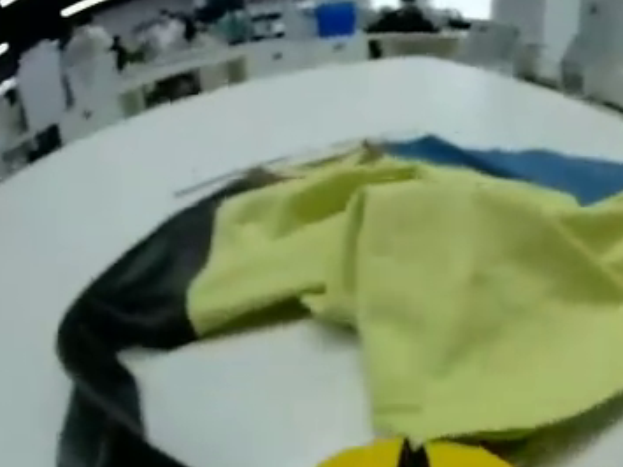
the depth at the surface at [304, 134]?
a: 18.1 inches
b: 11.5 inches
a
From this vantage point, how far off is the surface at [293, 337]?
a: 11.8 inches
b: 4.7 inches
c: 3.0 inches
d: 7.4 inches
d
How far is the surface at [434, 30] from me, looking through this camera?
a: 44.3 inches
b: 94.6 inches
b
I'm wondering how far the surface at [293, 337] is from the surface at [206, 348].
a: 2.0 inches
b: 3.1 inches
c: 1.3 inches
a
Which of the surface at [248, 134] and the surface at [251, 369] is at the greater distance from the camera?
a: the surface at [248, 134]
b: the surface at [251, 369]
a
How much distance separates the camera from the surface at [502, 411]?
a: 4.5 inches
b: 1.3 inches
c: 2.4 inches
a
